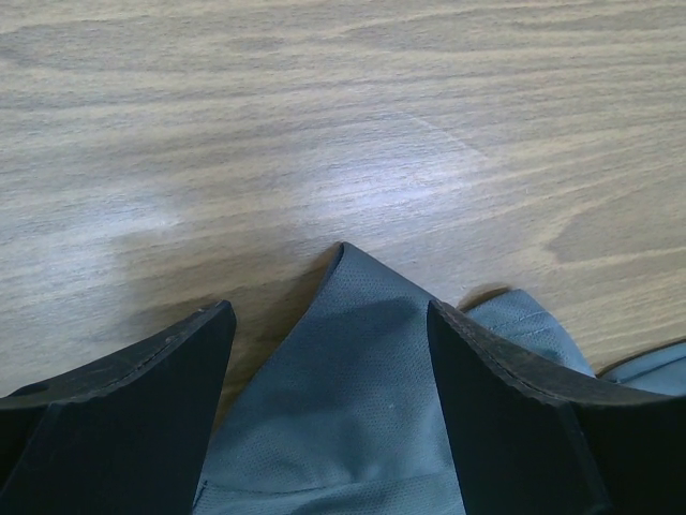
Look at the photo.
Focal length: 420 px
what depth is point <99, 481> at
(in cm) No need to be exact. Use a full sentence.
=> Point <99, 481> has a depth from the camera of 7 cm.
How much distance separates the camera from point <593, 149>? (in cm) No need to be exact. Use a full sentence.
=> From the lens, point <593, 149> is about 19 cm away.
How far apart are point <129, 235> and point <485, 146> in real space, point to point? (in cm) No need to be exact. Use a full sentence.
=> As the crow flies, point <129, 235> to point <485, 146> is 14 cm.
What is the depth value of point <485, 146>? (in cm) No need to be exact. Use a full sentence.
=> Point <485, 146> sits 17 cm from the camera.
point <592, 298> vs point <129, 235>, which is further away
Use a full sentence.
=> Between point <592, 298> and point <129, 235>, the one lying at greater depth is point <592, 298>.
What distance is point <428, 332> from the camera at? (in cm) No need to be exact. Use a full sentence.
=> Point <428, 332> sits 15 cm from the camera.
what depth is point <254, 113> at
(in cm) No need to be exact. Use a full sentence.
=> Point <254, 113> appears at a camera distance of 15 cm.
